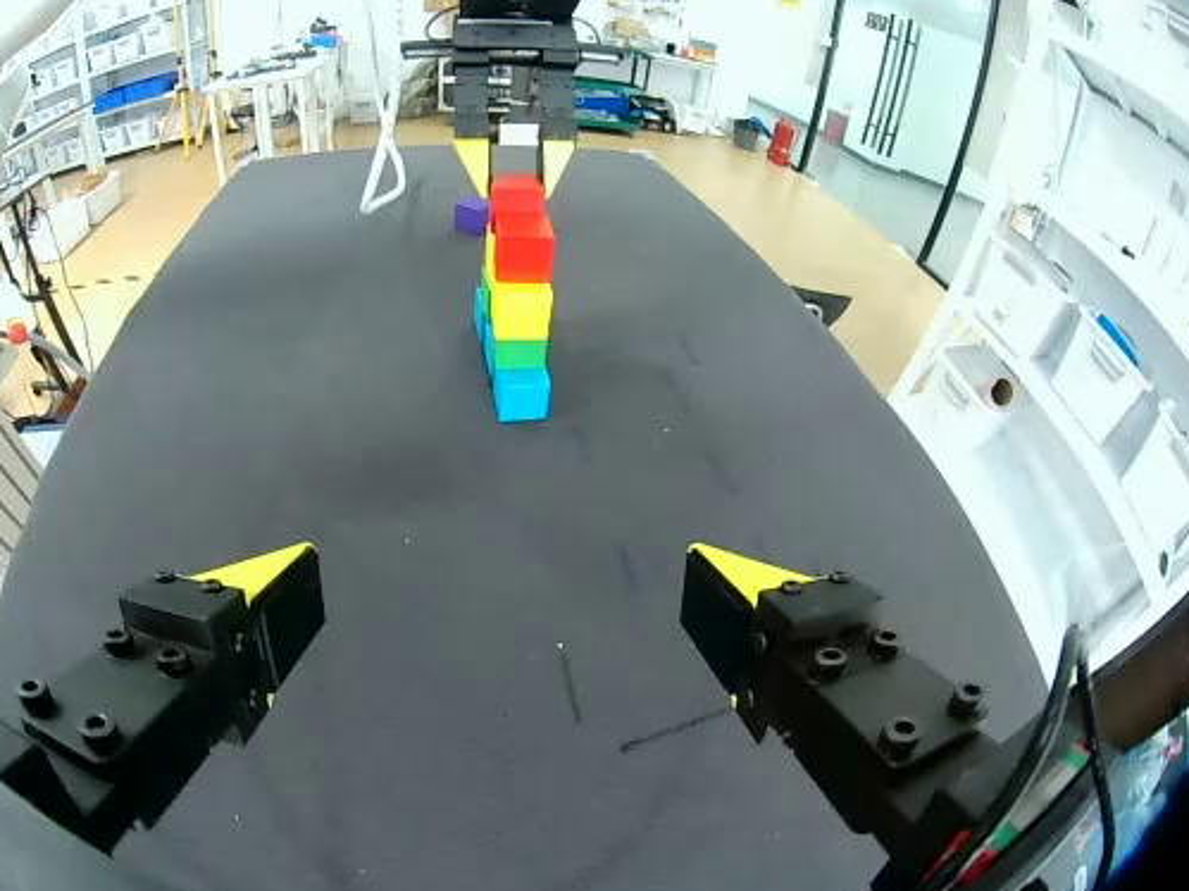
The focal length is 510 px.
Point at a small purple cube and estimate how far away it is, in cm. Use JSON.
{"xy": [470, 215], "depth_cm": 49.9}
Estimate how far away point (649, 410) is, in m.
0.332
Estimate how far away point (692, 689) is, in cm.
19.3
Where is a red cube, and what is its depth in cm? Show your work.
Pixel: (523, 239)
Edge pixels: (525, 215), (525, 282)
Apparent size = 282 - 215 = 67 px
Physical size ≈ 3.6 cm
Distance = focal length * physical size / apparent size = 510 * 3.6 / 67 = 27.4 cm
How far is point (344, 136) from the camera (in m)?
3.272
